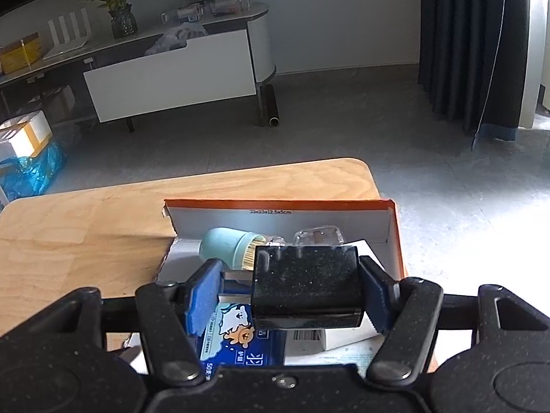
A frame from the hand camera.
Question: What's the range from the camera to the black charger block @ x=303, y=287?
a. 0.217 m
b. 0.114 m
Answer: b

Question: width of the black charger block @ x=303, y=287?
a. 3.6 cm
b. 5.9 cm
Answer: a

